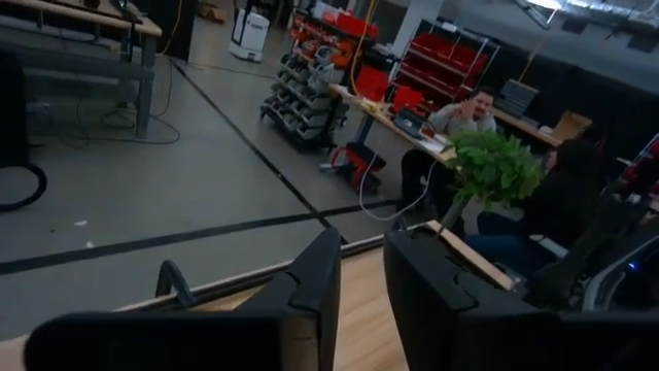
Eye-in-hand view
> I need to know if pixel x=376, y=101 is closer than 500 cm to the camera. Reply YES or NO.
YES
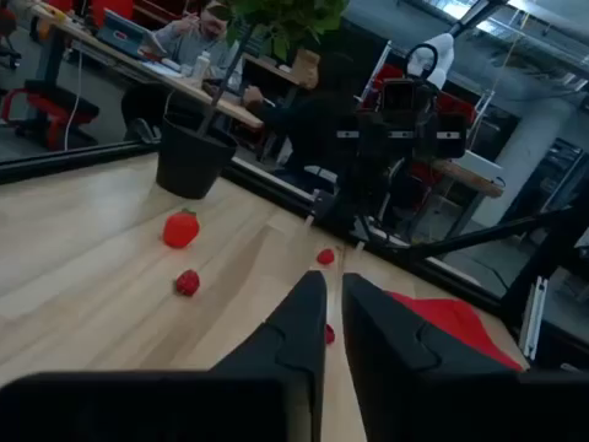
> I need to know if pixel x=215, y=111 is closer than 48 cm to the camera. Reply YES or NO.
NO
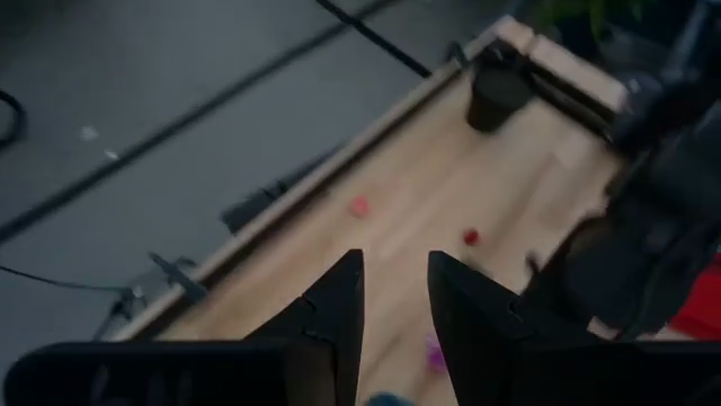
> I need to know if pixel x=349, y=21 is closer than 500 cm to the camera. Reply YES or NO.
YES
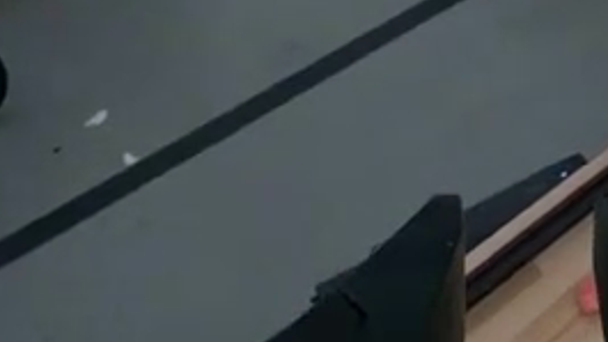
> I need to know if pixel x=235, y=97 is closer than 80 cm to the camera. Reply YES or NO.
NO
